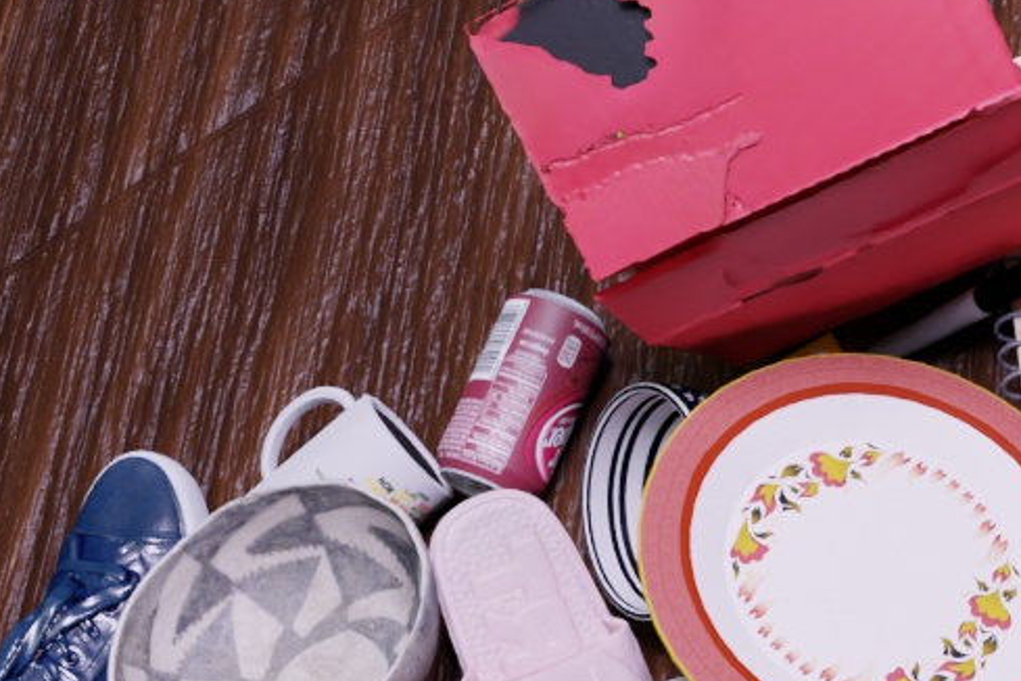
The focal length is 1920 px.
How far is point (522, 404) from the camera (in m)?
1.03
